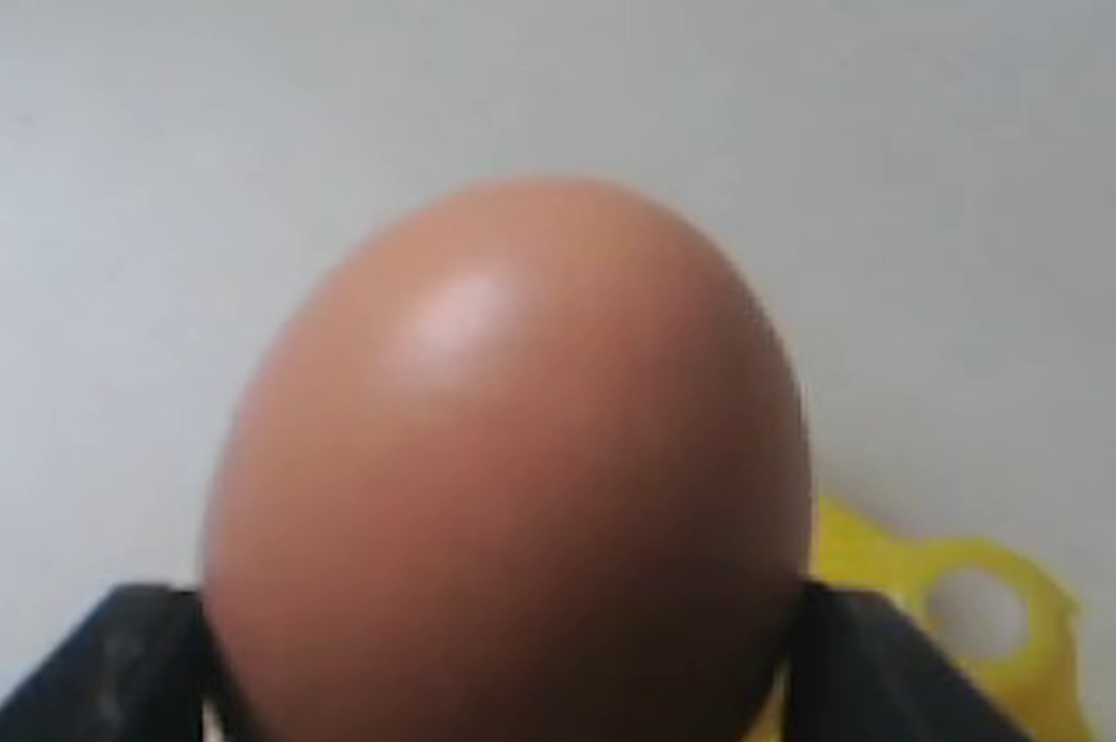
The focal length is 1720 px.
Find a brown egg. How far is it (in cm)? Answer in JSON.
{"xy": [512, 505], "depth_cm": 10.2}
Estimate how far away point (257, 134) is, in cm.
24.8
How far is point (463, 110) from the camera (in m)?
0.247
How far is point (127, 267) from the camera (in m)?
0.239
